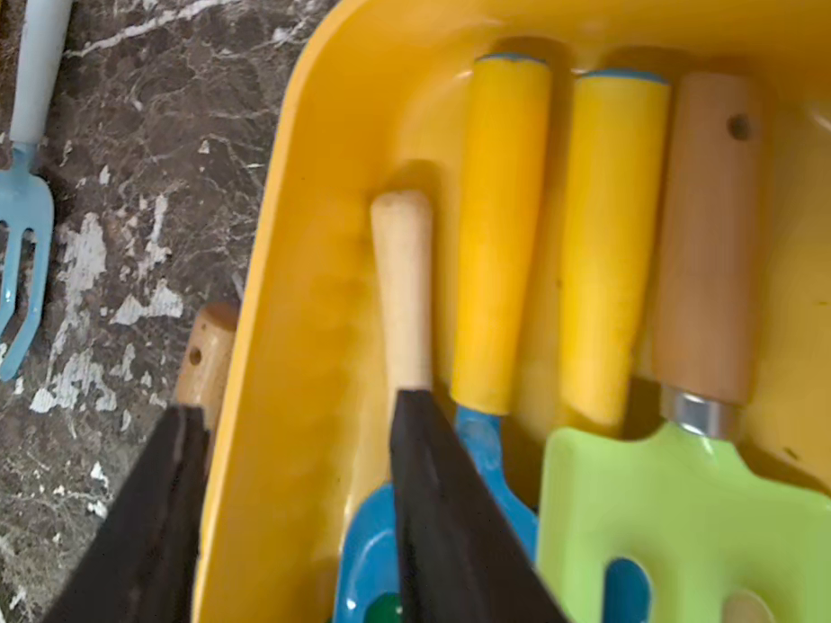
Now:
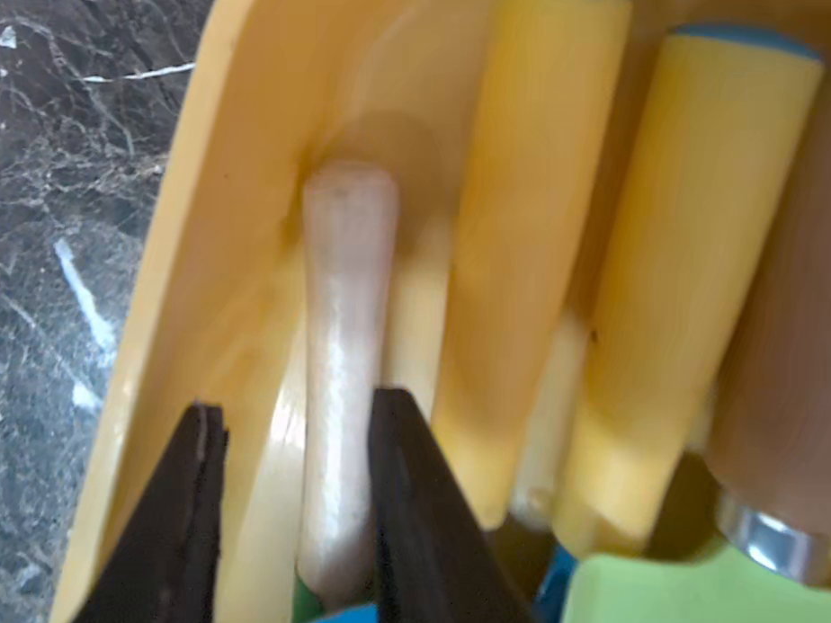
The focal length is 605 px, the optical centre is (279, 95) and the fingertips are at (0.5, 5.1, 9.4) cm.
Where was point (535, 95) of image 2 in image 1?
[490, 128]
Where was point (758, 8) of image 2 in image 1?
[631, 56]
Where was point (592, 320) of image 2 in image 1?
[558, 273]
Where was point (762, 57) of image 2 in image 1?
[629, 85]
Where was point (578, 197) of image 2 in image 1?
[530, 190]
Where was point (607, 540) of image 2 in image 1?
[579, 422]
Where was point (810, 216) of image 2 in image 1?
[677, 180]
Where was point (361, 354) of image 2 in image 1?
[413, 318]
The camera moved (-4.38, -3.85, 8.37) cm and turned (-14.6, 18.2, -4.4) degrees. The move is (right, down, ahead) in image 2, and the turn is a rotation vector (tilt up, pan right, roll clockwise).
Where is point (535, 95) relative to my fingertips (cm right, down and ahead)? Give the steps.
Same point in image 1: (490, 128)
Lens distortion: small
With the camera's turn undone = (490, 128) rotated by (14.6, -18.2, 4.4) degrees = (294, -18)
Disparity in x = 294 − 535 = -241 px
Pixels from centre = 294 − 279 = 15 px
Depth = (focal length × move right − pixels from centre × move ahead) / disparity = (605 × (-4.38) − 15 × 8.37) / (-241) = (-2649.9 − 125.55) / (-241) = -2775.45 / (-241) = 11.5 cm
Right of the camera = (x − centre x) × depth / focal length = (535 − 279) × 11.5 / 605 = 4.9 cm
Down from the camera = (y − centre y) × depth / focal length = (95 − 95) × 11.5 / 605 = 0.0 cm
From the fingertips = (right, down, depth) − fingertips = (4.9, 0.0, 11.5) − (0.5, 5.1, 9.4) = (4.4, -5.1, 2.1) cm
Between the fingers? no
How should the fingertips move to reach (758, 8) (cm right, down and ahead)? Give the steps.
Same point in image 1: (631, 56)
Lens distortion: small
With the camera's turn undone = (631, 56) rotated by (14.6, -18.2, 4.4) degrees = (423, -73)
Disparity in x = 423 − 758 = -335 px
Pixels from centre = 423 − 279 = 144 px
Depth = (focal length × move right − pixels from centre × move ahead) / disparity = (605 × (-4.38) − 144 × 8.37) / (-335) = (-2649.9 − 1205.28) / (-335) = -3855.18 / (-335) = 11.5 cm
Right of the camera ≈ 9.1 cm
Down from the camera ≈ -1.5 cm
From the fingertips = (right, down, depth) − fingertips = (9.1, -1.5, 11.5) − (0.5, 5.1, 9.4) = (8.6, -6.6, 2.1) cm
Between the fingers? no
